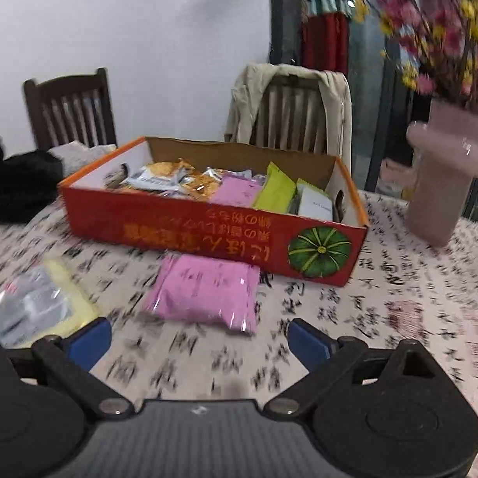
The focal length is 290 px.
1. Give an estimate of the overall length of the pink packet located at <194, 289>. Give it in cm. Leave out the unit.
9
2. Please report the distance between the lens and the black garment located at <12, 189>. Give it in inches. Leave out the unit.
15
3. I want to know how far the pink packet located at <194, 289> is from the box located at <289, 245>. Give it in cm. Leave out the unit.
9
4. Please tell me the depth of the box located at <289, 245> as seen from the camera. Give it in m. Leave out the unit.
0.25
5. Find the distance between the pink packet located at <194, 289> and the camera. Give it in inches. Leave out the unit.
9
